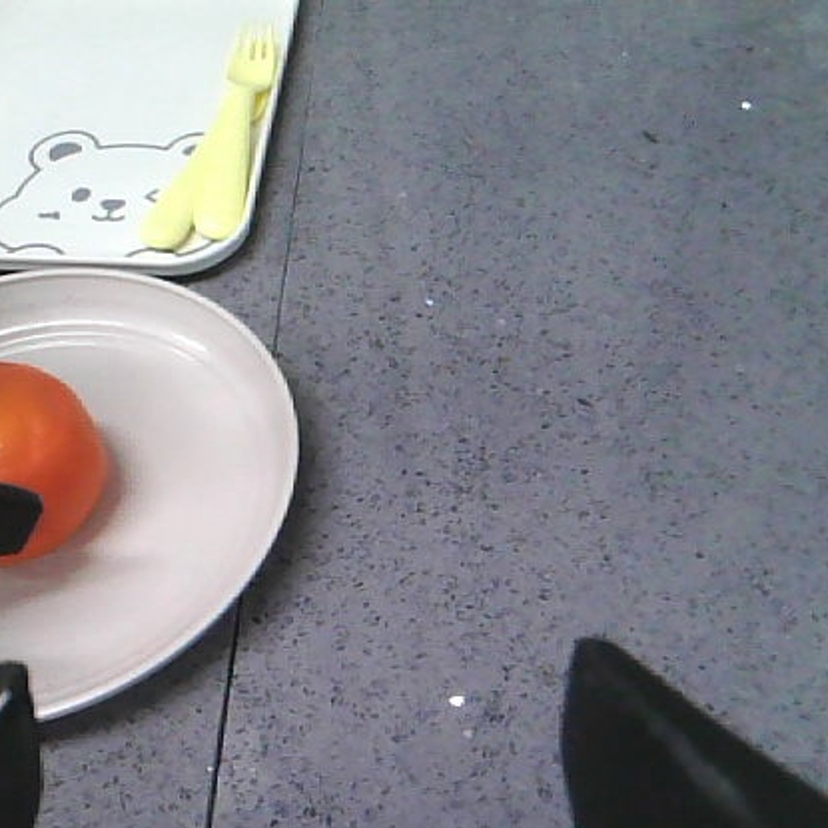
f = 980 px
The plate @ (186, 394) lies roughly 28 centimeters from the fingertips.
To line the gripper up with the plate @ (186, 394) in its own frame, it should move 5 centimeters left and 4 centimeters down.
